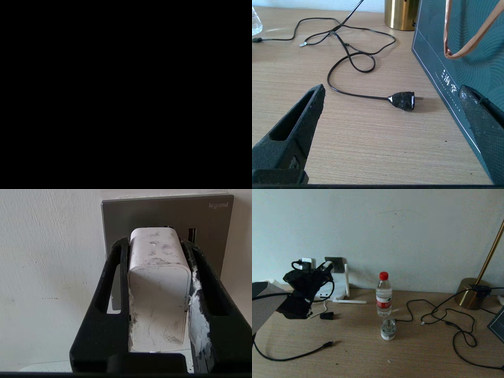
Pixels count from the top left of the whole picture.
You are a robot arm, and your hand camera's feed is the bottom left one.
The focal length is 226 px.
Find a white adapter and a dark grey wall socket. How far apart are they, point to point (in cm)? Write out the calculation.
White adapter: pixel (158, 295), depth ≈ 9.9 cm
Dark grey wall socket: pixel (212, 219), depth ≈ 15.0 cm
Difference across the image ≈ 5.9 cm
Depth difference = 15.0 − 9.9 = 5.1 cm
Straight-line distance = √(difference across the image² + depth difference²) = √(5.9² + 5.1²) = 7.8 cm
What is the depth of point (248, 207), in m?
0.154
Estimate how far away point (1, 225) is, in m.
0.150
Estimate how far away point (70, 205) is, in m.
0.146
